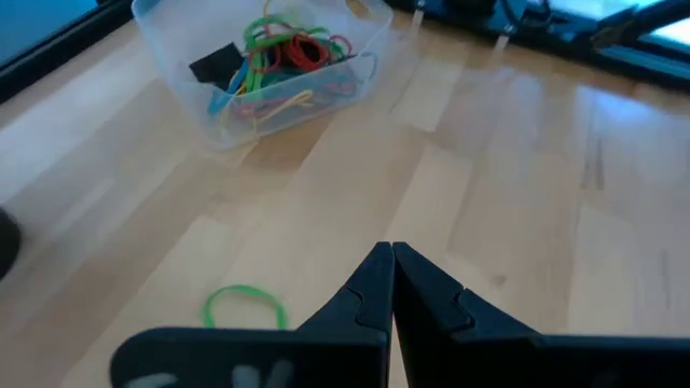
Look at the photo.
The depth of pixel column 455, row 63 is 39.8 cm.
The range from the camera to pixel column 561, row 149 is 33.4 cm.
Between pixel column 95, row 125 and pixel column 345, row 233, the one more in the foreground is pixel column 345, row 233.
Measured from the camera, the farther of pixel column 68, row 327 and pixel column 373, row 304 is pixel column 68, row 327.
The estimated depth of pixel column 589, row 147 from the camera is 33.6 cm.
